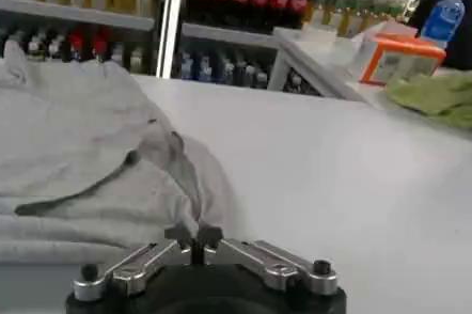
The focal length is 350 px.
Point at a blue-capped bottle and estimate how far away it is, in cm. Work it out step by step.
Location: (445, 16)
Edges: (435, 7), (460, 21)
Span in pixels = √((460 - 435)² + (21 - 7)²) = 29 px
Actual span ≈ 6.4 cm
Depth = focal length · actual span / span in pixels = 350 · 6.4 / 29 = 77.2 cm
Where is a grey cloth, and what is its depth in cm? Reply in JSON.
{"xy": [85, 177], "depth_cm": 28.5}
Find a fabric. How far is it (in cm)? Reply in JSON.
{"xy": [455, 97], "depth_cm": 59.3}
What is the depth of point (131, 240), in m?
0.237
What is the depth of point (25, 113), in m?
0.363
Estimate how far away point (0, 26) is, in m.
1.329
